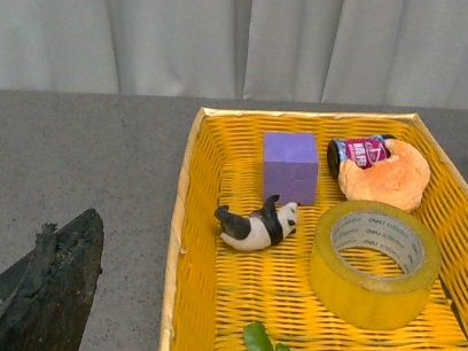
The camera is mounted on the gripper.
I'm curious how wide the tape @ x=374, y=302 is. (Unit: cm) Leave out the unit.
10
